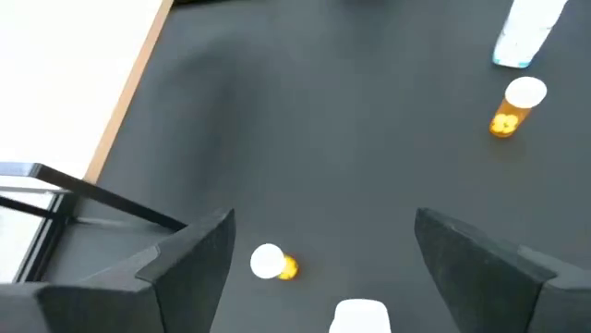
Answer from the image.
Let me know the depth of the small orange bottle @ (274, 264). Give it in cm. Leave out the unit.
24.7
So how far is pixel (242, 20) from the small orange bottle @ (274, 264) in cm? Leave out the unit.
39.8
please estimate depth for pixel (242, 20)
Give it in cm. Leave out the unit.
47.8
Give the 3D distance separating pixel (99, 15) and pixel (114, 51). Give it in cm. Leave out the unit.
7.0
Work out how far pixel (572, 243) is from the camera's viewpoint. Give it in cm. Leave out the unit.
25.1
Taking pixel (114, 51) as the reference, how far behind it is pixel (68, 258) in depth in cm? Leave out the unit.
10.1
